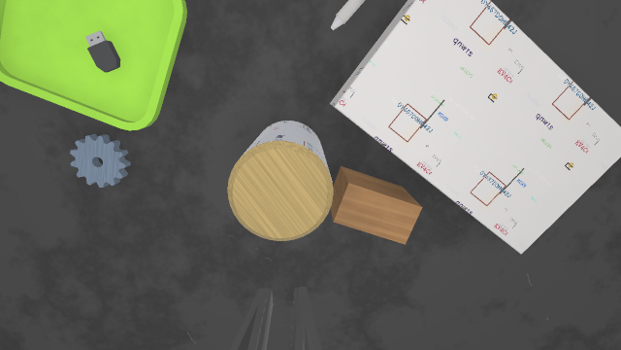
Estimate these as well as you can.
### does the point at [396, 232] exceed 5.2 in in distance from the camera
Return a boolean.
True

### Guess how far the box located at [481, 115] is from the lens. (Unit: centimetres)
Approximately 26.1 cm

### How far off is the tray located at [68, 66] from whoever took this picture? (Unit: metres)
Approximately 0.286 m

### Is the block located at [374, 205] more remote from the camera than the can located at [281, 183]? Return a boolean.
True

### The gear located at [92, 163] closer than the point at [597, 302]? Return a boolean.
True

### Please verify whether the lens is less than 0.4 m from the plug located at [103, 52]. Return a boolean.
True

